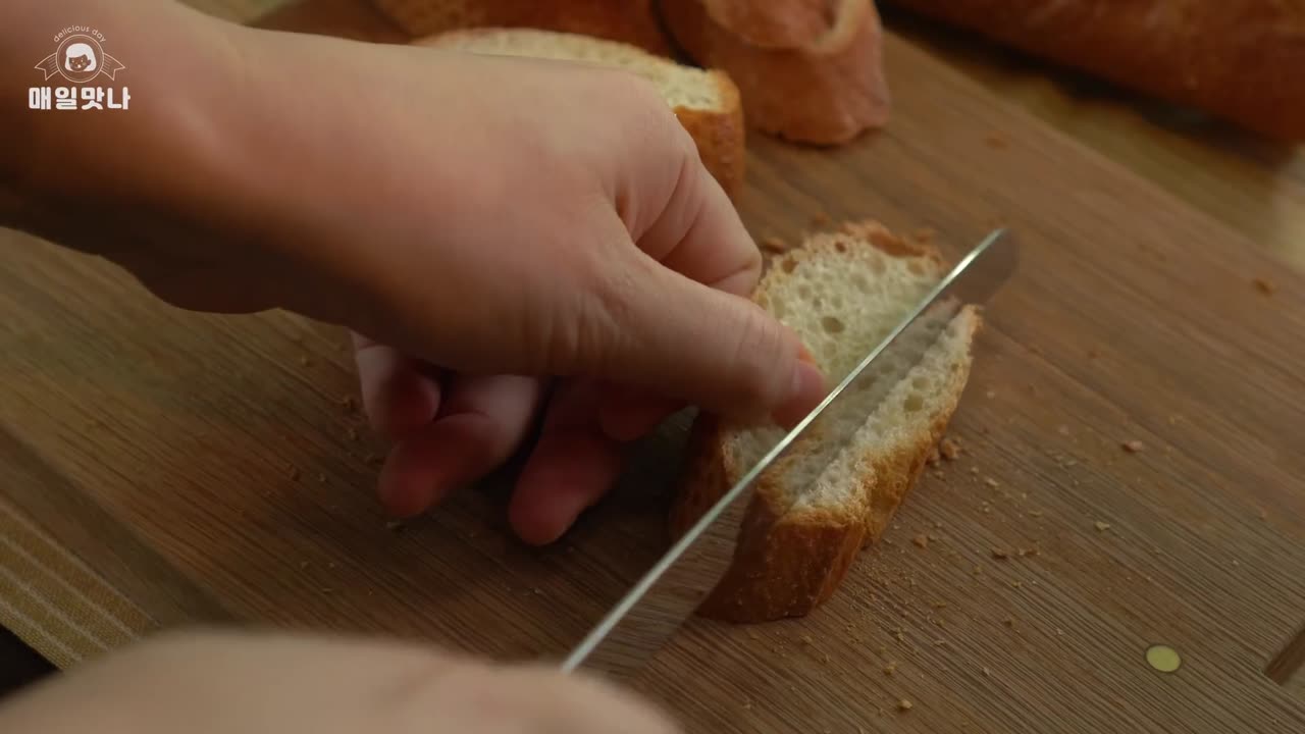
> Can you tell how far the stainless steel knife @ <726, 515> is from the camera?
13.2 in.
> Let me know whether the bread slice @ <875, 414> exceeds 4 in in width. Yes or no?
No.
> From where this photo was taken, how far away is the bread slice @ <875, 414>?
14.9 in.
